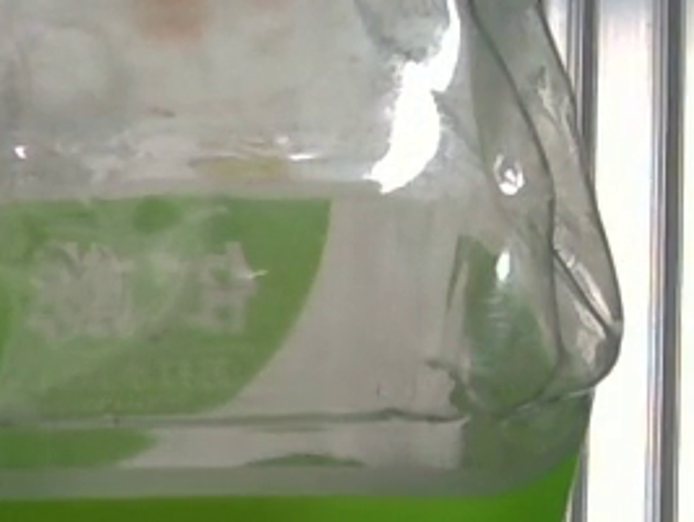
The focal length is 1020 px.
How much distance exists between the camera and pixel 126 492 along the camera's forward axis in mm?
63

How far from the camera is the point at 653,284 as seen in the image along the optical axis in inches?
14.82

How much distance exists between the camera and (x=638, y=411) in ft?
1.207

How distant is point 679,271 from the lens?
14.84 inches

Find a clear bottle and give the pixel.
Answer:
[206,505]

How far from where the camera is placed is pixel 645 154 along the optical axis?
1.264ft

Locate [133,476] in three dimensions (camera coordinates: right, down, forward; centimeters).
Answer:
(-1.3, 1.4, 6.3)

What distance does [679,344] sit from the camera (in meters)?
0.372

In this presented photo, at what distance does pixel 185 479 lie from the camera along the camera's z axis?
63 mm

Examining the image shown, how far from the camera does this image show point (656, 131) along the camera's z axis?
38.7 centimetres
